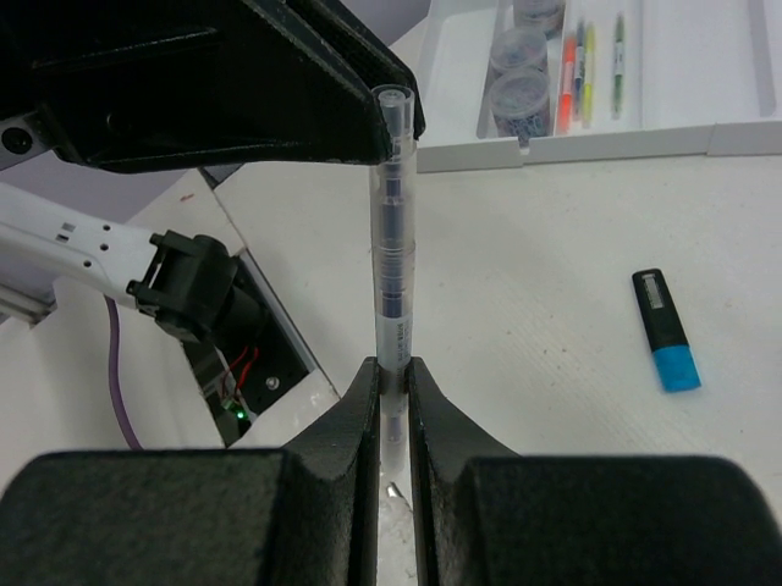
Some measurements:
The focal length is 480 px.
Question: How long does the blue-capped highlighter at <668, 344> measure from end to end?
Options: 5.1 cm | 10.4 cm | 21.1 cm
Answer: 10.4 cm

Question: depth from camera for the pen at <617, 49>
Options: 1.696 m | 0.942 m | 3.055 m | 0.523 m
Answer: 0.523 m

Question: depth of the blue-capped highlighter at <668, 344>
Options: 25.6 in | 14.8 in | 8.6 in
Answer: 14.8 in

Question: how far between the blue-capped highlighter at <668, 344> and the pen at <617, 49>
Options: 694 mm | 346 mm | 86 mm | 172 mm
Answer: 346 mm

